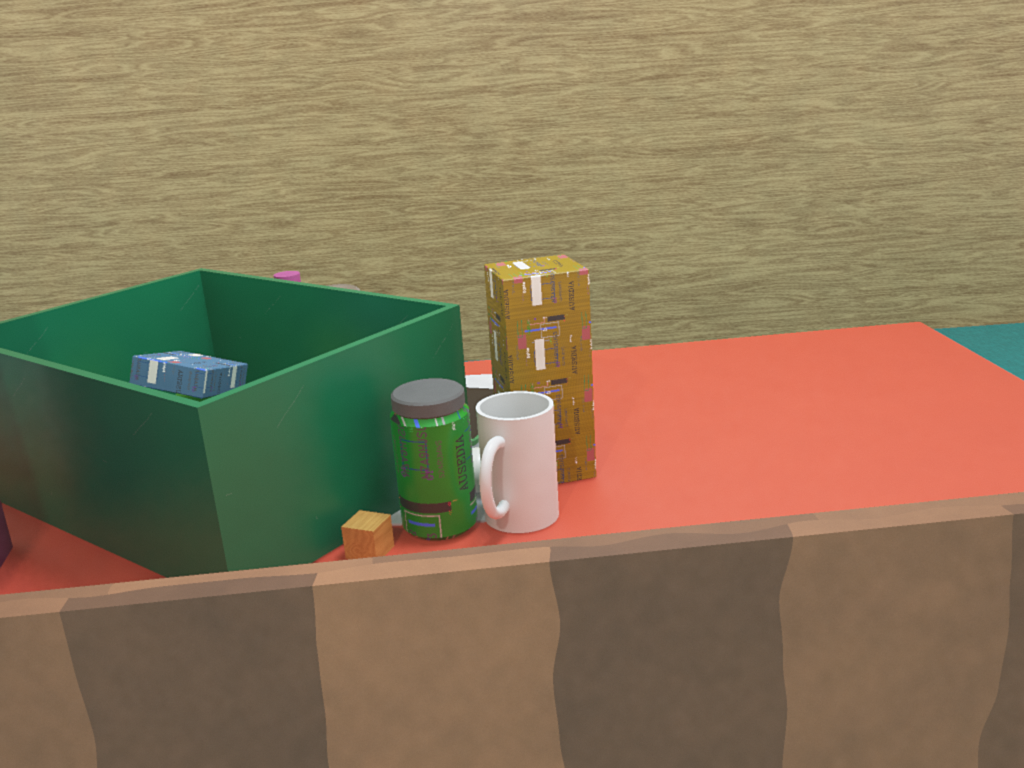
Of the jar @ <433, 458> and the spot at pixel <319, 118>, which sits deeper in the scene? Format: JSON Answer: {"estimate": "spot at pixel <319, 118>"}
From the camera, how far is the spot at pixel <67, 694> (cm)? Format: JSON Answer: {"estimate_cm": 43.4}
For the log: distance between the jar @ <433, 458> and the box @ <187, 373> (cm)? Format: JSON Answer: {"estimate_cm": 28.1}
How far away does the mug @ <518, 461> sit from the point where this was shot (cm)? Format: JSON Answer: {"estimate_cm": 82.5}
